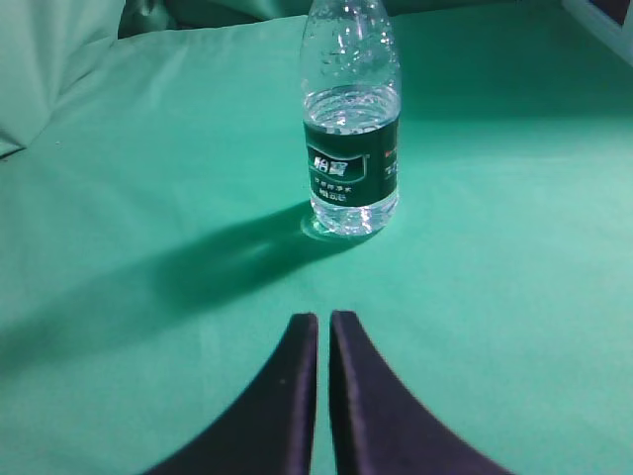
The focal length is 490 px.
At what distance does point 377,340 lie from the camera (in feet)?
0.888

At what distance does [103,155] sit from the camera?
1.478 ft

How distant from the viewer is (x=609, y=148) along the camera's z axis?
0.386 meters

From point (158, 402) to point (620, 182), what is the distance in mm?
339

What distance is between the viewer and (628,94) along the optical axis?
44.9 cm

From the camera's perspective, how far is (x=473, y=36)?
0.589 m

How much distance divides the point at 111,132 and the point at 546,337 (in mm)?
422

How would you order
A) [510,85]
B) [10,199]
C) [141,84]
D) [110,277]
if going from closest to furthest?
[110,277], [10,199], [510,85], [141,84]

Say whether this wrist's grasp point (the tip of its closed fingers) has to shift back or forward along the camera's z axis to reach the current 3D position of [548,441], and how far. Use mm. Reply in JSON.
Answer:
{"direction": "forward", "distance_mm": 101}

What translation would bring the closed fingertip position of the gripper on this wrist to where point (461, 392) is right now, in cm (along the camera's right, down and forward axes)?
(7.0, 5.3, 12.3)

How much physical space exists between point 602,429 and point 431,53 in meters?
0.444

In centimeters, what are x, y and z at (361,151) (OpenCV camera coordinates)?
(2.6, -4.0, 27.8)

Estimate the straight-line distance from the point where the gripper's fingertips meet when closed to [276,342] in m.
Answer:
0.161

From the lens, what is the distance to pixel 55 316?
30.6cm

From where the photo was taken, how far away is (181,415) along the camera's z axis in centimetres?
24.9

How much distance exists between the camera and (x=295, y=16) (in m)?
0.702

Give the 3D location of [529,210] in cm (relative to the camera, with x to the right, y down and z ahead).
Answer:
(14.8, -0.8, 34.0)

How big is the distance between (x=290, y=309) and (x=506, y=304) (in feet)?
0.413

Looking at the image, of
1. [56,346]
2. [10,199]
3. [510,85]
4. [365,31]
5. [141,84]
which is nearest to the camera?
[365,31]

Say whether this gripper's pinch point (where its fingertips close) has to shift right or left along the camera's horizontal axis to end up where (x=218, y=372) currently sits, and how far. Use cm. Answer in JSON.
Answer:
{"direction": "left", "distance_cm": 5.6}

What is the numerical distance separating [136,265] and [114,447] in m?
0.126

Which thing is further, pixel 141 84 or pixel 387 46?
pixel 141 84

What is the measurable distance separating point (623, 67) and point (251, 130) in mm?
377

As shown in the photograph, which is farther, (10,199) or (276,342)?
(10,199)

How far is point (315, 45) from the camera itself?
0.857ft

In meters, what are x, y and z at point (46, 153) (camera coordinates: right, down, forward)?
(-0.253, -0.064, 0.461)
